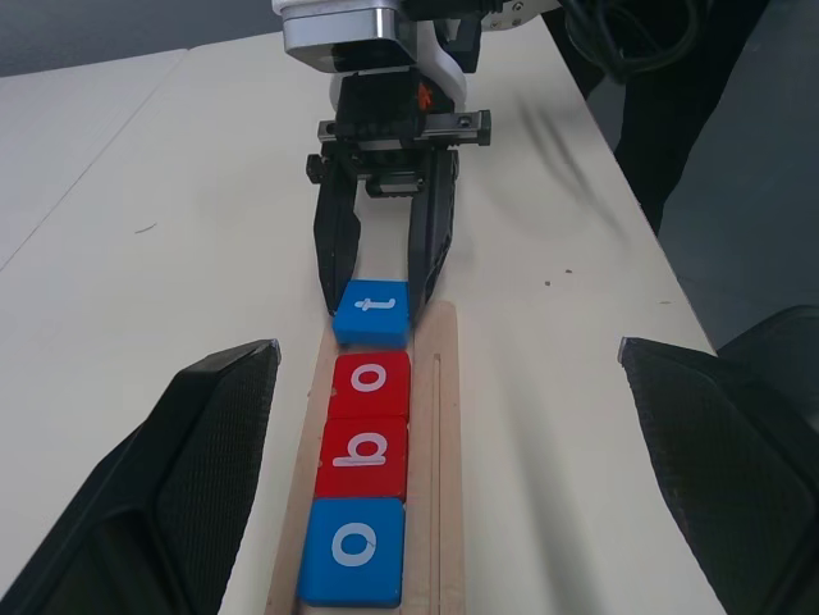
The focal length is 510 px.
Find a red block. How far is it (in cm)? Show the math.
Pixel: (362, 464)
Edge pixels: (320, 455), (406, 458)
Apparent span = √((406 - 320)² + (458 - 455)²) = 86 px
True span ≈ 2.9 cm
Distance = focal length × true span / apparent span = 510 × 2.9 / 86 = 17.2 cm
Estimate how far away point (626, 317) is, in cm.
22.6
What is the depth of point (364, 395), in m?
0.19
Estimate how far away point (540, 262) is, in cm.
25.5
